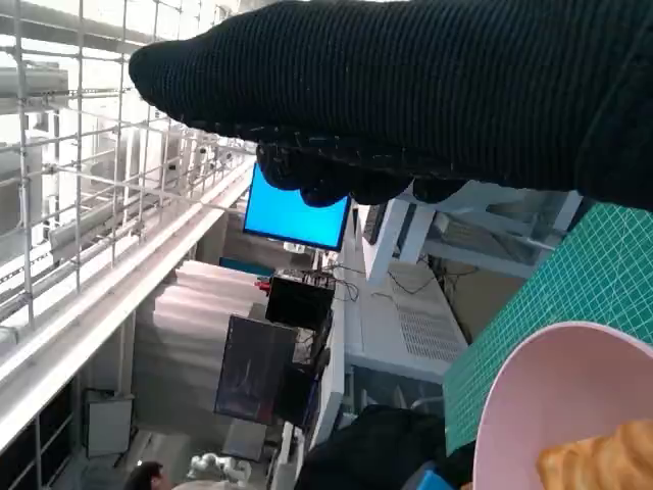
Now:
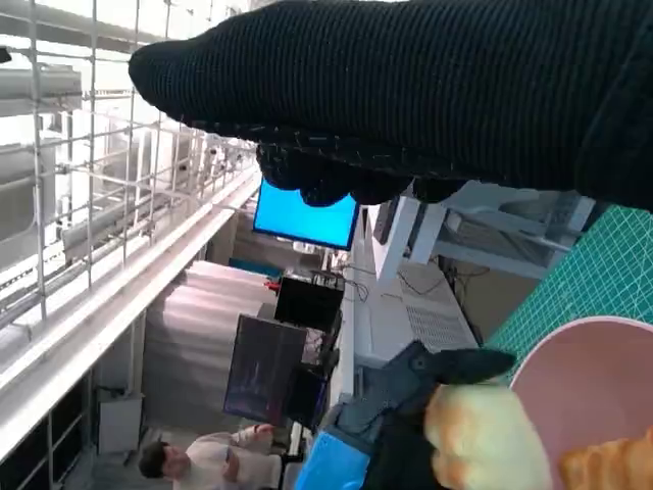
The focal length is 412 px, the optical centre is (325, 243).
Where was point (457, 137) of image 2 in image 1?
on the gripper
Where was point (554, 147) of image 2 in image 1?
on the gripper
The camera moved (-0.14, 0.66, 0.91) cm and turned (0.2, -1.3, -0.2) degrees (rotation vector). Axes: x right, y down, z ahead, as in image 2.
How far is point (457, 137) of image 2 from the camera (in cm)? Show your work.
In image 1: it moves with the camera, so can't triangulate
Depth: about 7.7 cm
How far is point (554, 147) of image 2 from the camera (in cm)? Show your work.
In image 1: it moves with the camera, so can't triangulate
Depth: about 7.2 cm
